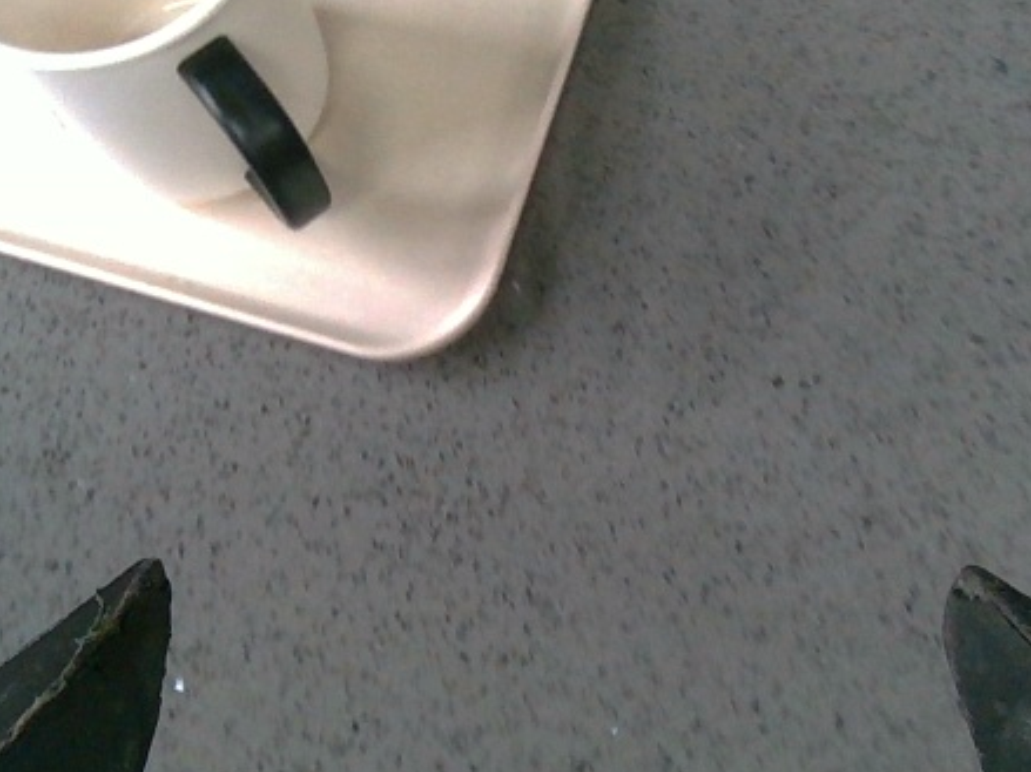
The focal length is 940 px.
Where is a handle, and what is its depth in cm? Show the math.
Location: (224, 78)
Endpoints: (204, 48), (311, 217)
Size in pixels = sqrt((311 - 204)^2 + (217 - 48)^2) = 200 px
Real size: about 5.2 cm
Distance = focal length * real size / size in pixels = 940 * 5.2 / 200 = 24.4 cm
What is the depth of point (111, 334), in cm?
30.1
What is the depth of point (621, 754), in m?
0.254
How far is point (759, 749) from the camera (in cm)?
25.2
